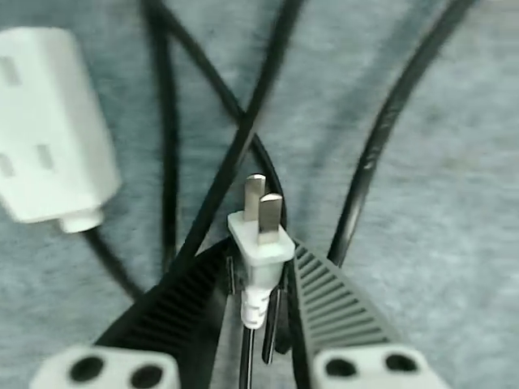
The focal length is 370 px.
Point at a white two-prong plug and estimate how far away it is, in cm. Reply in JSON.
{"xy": [259, 236], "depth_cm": 10.7}
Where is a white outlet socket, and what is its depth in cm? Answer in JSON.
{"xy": [49, 122], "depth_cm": 9.3}
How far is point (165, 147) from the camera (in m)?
0.113
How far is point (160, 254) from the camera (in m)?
0.128
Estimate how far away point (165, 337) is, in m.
0.085
